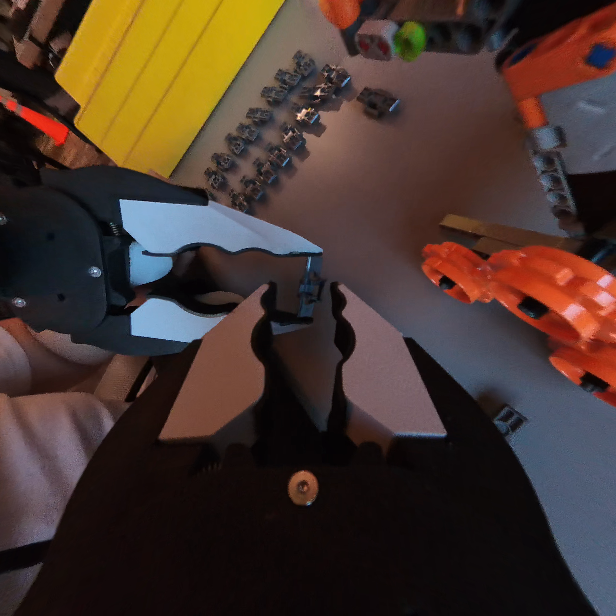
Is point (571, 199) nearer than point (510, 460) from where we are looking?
No

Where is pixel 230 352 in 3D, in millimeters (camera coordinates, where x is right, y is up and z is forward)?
(-26, -15, 88)

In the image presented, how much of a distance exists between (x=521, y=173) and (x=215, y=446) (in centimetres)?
19.5

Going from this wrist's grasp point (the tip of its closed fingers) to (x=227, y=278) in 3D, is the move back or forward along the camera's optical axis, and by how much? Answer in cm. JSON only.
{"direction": "forward", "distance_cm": 9.4}

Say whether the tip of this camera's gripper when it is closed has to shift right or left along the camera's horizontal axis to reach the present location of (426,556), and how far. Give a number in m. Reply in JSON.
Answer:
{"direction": "right", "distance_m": 0.021}

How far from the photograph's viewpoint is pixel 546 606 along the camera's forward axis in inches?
1.47

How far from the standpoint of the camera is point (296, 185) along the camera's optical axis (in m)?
0.227

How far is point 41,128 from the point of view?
3218 millimetres

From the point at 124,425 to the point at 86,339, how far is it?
110 millimetres

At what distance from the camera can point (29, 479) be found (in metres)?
0.184

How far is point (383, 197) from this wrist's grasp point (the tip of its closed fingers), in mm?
90

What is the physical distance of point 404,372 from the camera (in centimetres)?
8.0

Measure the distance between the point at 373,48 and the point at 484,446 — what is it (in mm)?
111

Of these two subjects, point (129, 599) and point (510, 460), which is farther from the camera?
point (510, 460)

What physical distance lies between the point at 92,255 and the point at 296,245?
3.94 inches

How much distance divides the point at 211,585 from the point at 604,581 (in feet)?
0.514

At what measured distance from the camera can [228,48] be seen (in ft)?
0.958

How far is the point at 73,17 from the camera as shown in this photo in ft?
3.060

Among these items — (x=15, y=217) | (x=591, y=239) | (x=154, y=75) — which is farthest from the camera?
(x=154, y=75)

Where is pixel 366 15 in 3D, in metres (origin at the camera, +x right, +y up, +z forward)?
(0.017, 0.085, 0.075)

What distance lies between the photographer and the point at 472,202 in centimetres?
15.3

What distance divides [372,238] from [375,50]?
0.365 feet

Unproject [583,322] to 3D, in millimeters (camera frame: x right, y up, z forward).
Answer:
(74, -4, 70)

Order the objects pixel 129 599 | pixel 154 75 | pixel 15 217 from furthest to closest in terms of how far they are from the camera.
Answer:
pixel 154 75 > pixel 15 217 > pixel 129 599

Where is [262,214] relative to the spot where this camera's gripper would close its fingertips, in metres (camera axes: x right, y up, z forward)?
(-0.041, 0.075, 0.088)

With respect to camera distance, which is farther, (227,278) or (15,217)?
(227,278)

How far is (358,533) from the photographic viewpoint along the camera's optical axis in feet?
0.146
